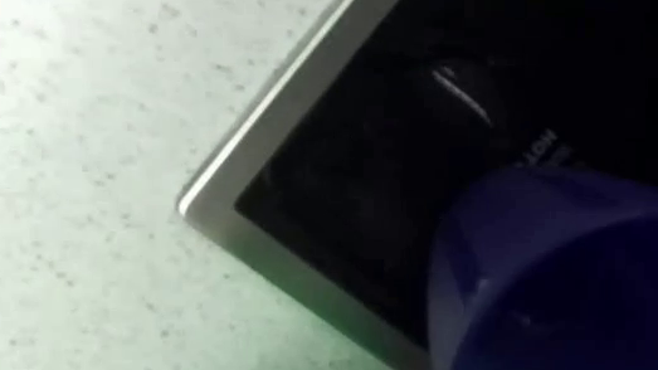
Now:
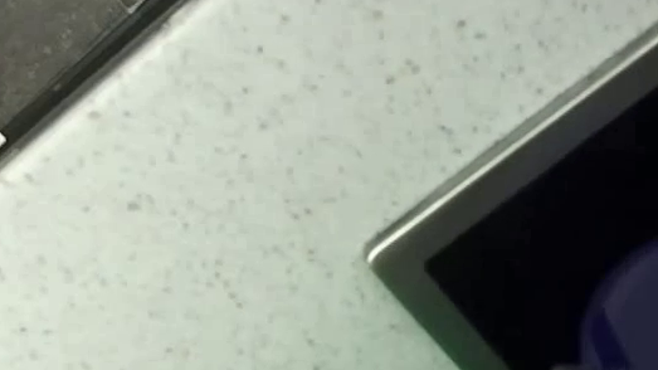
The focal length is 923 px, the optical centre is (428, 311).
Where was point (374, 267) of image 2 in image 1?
[189, 219]
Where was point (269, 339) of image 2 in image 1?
[109, 311]
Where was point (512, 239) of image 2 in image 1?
[316, 164]
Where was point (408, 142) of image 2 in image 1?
[188, 88]
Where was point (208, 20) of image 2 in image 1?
out of view
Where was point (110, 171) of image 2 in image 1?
out of view
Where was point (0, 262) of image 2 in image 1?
out of view
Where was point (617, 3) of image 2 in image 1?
out of view
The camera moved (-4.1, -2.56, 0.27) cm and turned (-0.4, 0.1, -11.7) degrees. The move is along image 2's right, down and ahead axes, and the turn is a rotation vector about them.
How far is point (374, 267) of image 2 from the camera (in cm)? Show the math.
In image 1: (189, 219)
Lens distortion: small
Without the rotation = (189, 219) rotated by (0.4, -0.1, 11.7) degrees = (211, 166)
Disparity in x = 211 - 374 = -163 px
Pixels from centre = 211 - 428 = -217 px
Depth = (focal length · move right - pixels from centre · move ahead) / disparity = (923 · (-4.1) - (-217) · 0.27) / (-163) = (-3784.3 - (-58.59)) / (-163) = -3725.71 / (-163) = 22.9 cm
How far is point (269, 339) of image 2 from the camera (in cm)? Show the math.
In image 1: (109, 311)
Lens distortion: small
Without the rotation = (109, 311) rotated by (0.4, -0.1, 11.7) degrees = (114, 240)
Disparity in x = 114 - 269 = -155 px
Pixels from centre = 114 - 428 = -314 px
Depth = (focal length · move right - pixels from centre · move ahead) / disparity = (923 · (-4.1) - (-314) · 0.27) / (-155) = (-3784.3 - (-84.78)) / (-155) = -3699.52 / (-155) = 23.9 cm
